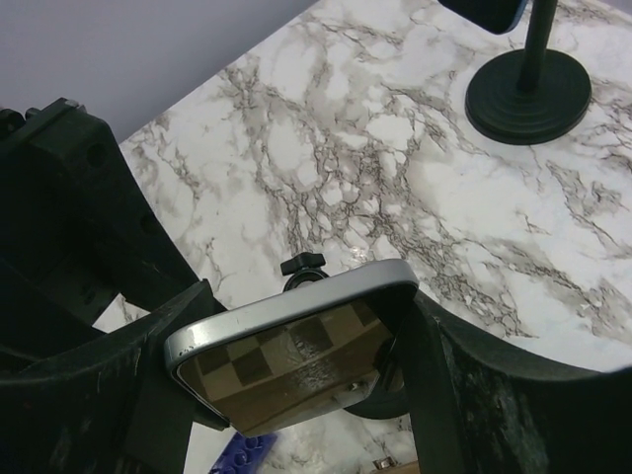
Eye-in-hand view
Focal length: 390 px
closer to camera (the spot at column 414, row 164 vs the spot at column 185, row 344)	The spot at column 185, row 344
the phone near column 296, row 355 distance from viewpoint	11.4 centimetres
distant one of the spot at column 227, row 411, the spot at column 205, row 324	The spot at column 227, row 411
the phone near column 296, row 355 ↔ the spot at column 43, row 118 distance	11.1 centimetres
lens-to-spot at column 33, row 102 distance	50.8 centimetres
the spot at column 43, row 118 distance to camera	12.4 centimetres
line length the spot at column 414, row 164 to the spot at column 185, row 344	34.7 centimetres
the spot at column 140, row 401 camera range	9.0 centimetres
